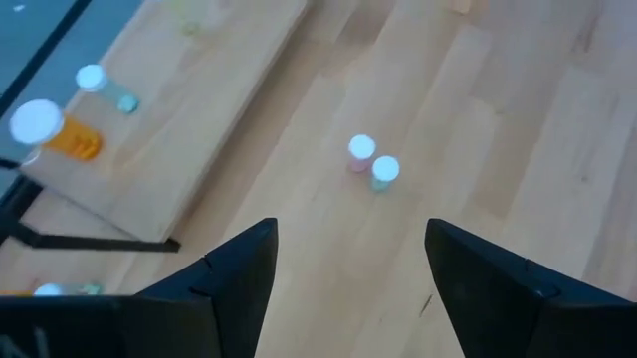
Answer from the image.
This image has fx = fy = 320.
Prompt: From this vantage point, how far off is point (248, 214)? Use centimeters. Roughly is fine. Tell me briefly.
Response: In this image, the depth of point (248, 214) is roughly 38 centimeters.

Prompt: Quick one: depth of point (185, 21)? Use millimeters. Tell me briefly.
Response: Point (185, 21) is at a depth of 401 millimeters.

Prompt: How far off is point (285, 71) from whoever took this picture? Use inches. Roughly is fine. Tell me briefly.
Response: Point (285, 71) appears at a camera distance of 17 inches.

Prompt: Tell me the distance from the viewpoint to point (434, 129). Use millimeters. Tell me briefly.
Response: Looking through the camera, point (434, 129) is about 397 millimeters away.

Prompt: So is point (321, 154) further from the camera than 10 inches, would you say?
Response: Yes

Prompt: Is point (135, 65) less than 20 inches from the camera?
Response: Yes

